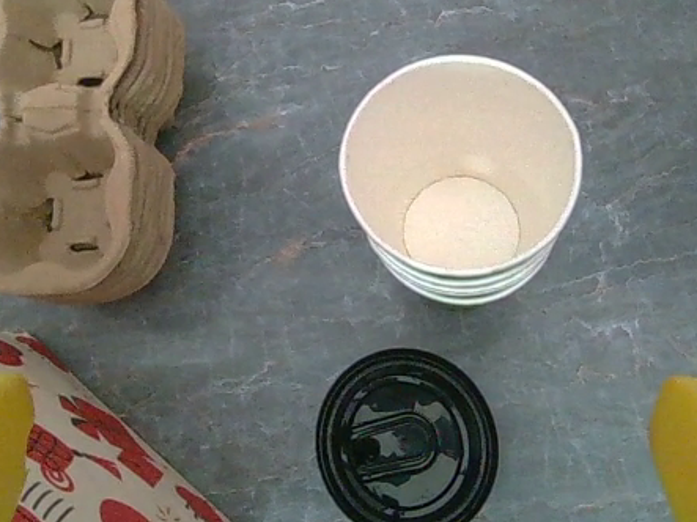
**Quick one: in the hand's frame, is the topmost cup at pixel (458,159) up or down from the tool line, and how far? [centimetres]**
down by 6.1

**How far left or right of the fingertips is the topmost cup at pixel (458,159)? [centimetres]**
right by 6.0

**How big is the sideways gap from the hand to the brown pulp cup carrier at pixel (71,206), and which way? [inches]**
left by 6.8

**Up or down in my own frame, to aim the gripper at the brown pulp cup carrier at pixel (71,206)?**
down

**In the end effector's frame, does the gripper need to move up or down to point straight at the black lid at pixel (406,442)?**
down

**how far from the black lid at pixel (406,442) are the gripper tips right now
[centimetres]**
25.4

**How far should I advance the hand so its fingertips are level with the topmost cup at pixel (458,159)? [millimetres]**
223

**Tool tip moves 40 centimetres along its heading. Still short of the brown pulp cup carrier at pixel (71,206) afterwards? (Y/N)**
N

